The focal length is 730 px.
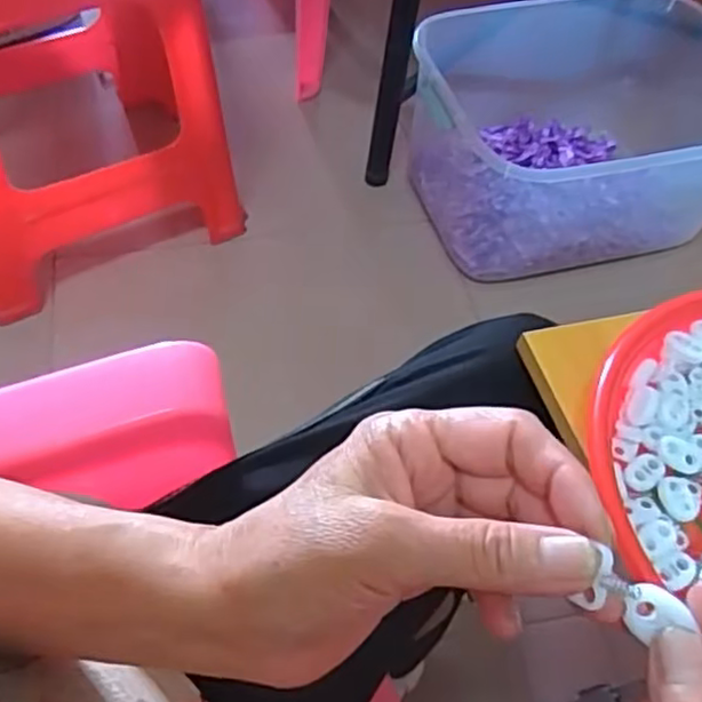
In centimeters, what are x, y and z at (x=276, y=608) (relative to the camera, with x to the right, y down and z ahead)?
(-2.2, 7.5, 22.0)

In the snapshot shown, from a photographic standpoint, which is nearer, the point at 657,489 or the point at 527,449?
the point at 527,449

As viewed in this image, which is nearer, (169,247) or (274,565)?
(274,565)

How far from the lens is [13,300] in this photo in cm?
95.2

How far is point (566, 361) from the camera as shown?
0.446m

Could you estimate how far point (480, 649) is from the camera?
2.814 feet

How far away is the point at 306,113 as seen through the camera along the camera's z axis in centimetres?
127.4

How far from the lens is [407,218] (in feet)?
3.712

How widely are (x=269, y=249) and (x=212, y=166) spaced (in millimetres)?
175

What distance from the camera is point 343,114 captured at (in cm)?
124.9

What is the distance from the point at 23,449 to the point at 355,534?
23.9cm

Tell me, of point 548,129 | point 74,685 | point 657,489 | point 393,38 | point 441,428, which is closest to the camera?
point 441,428

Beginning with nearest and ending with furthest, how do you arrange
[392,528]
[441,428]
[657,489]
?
1. [392,528]
2. [441,428]
3. [657,489]

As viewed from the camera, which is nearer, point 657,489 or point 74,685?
point 74,685

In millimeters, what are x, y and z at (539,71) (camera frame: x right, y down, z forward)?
(296, -443, 1160)

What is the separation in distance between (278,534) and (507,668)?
2.273 ft

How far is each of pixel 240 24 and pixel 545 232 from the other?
77.2cm

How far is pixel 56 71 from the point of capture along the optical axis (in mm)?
1098

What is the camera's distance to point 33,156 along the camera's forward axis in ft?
3.675

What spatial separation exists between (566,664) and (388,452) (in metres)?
0.673

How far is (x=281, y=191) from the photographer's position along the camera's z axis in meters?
1.249

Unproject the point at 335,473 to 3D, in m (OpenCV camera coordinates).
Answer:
(-0.005, 0.039, 0.239)

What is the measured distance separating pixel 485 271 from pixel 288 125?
18.96 inches
